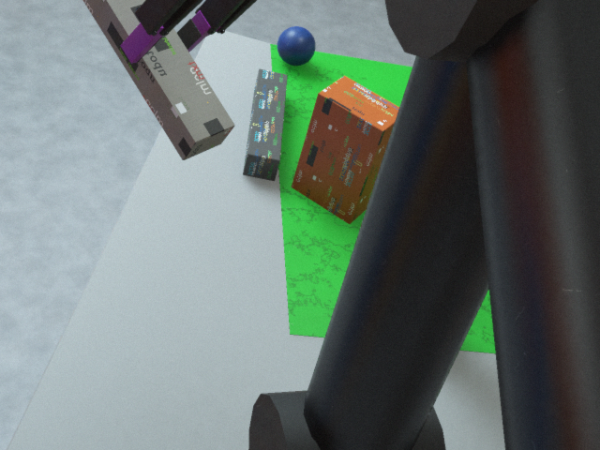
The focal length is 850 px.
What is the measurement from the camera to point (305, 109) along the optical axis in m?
1.235

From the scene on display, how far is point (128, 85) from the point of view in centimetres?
271.0

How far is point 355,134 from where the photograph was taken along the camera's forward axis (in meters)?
0.998

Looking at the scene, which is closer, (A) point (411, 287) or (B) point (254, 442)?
(A) point (411, 287)

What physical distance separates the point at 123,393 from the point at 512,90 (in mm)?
592

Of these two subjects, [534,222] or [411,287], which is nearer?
[534,222]

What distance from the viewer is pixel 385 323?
0.484m

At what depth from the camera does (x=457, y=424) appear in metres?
0.887

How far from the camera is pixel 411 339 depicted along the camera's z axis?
485 mm

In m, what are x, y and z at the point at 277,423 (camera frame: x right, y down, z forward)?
(-0.016, 0.137, 0.586)

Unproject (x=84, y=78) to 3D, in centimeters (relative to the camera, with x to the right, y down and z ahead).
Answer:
(-68.1, -46.5, 268.7)

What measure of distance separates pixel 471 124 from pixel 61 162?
2125mm

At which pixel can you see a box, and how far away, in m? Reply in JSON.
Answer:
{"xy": [344, 148], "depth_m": 1.018}

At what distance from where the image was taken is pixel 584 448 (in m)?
0.292

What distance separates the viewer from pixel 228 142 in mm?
1141

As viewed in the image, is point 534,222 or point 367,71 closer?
point 534,222

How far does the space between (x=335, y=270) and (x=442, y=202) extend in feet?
1.923

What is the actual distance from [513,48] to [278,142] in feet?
2.543
